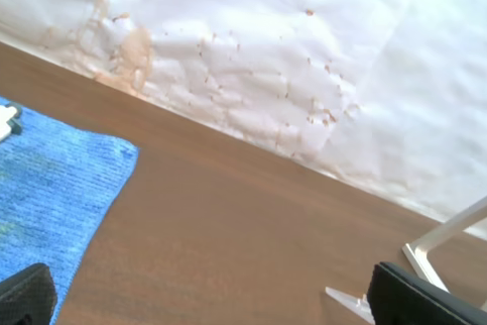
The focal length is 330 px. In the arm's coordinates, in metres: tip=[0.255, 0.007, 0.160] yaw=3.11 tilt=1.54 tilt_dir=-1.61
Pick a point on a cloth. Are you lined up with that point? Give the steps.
Cloth: pixel (8, 222)
Going straight down, the gripper lands: below the picture
Gap right in the picture ≈ -0.124 m
Gap up in the picture ≈ 0.143 m
Picture right, in the arm's axes = (cos(yaw), sin(yaw)) = (cos(3.11), sin(3.11)) = (-1.000, 0.032)
Picture up, in the arm's axes = (-sin(yaw), cos(yaw)) = (-0.032, -1.000)
Move = gap right · picture right + gap up · picture up = -0.124 · (-1.000, 0.032) + 0.143 · (-0.032, -1.000) = (0.119, -0.147) m
New position = tip + move = (0.255, 0.007) + (0.119, -0.147) = (0.374, -0.140) m
Length of the move = √(0.119² + (-0.147)²) = 0.189 m
Lined up (within 0.02 m)? 0.189 ≥ 0.02, so no
